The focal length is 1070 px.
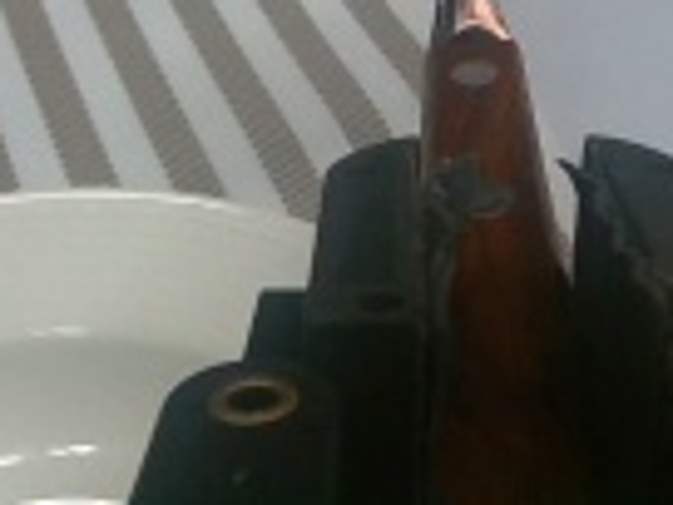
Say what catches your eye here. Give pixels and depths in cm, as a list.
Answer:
- wooden-handled metal fork (472, 136): 13.4 cm

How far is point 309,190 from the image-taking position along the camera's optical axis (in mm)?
262

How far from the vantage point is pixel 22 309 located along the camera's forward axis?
0.208m

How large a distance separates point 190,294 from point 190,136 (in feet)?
0.253

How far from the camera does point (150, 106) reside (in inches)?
11.05

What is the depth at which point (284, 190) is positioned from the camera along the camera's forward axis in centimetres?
26.2

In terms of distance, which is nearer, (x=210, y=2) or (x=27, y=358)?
(x=27, y=358)

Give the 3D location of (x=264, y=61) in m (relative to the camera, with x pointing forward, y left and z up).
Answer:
(0.291, 0.019, 0.052)

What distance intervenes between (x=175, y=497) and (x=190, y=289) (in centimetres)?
14.3

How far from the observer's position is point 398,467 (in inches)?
3.21

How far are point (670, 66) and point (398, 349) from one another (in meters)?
0.234

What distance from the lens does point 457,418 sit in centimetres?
9.3

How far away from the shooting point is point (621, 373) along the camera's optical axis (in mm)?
84

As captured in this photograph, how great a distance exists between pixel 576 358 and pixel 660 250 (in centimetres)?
1.6

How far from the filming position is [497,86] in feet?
0.476

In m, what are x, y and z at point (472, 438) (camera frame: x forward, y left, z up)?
(0.091, -0.012, -0.016)
